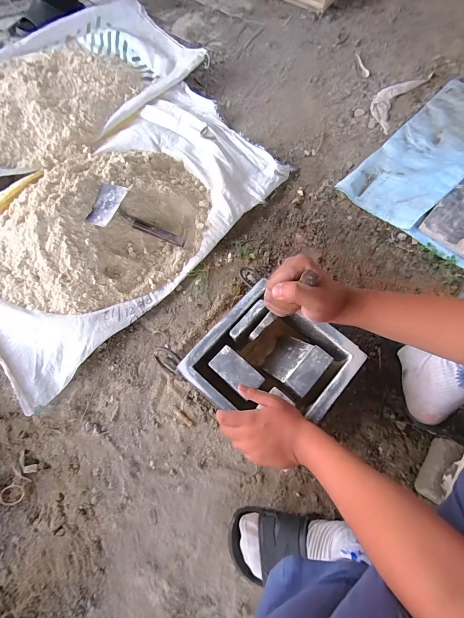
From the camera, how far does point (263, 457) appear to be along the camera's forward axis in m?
0.481

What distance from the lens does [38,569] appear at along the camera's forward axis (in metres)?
0.542

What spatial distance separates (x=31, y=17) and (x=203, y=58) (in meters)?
0.609

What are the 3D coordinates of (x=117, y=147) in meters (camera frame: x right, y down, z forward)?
(-0.316, -0.449, 0.874)

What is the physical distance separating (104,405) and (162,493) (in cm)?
21.0

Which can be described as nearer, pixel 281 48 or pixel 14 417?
pixel 14 417

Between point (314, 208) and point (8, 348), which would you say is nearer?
point (8, 348)

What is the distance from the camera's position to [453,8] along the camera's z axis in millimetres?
1159

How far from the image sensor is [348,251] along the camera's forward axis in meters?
0.795

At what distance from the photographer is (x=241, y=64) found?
1031 millimetres

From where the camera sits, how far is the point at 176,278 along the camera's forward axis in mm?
745

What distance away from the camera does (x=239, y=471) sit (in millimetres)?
612

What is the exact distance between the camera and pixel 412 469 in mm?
598

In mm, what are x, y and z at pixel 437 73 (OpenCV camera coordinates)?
(660, -760, 1026)

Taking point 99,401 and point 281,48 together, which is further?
point 281,48

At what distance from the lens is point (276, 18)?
1139 millimetres

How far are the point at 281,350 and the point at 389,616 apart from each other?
40.9 centimetres

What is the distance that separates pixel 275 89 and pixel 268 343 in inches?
33.11

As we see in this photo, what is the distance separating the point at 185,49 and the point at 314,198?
625mm

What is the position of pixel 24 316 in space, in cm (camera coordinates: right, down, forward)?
(-44.9, 1.7, 67.8)

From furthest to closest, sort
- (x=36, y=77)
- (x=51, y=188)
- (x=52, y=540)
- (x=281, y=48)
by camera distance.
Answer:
(x=281, y=48)
(x=36, y=77)
(x=51, y=188)
(x=52, y=540)

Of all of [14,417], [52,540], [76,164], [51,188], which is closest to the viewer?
[52,540]

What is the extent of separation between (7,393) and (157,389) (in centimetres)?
31.4
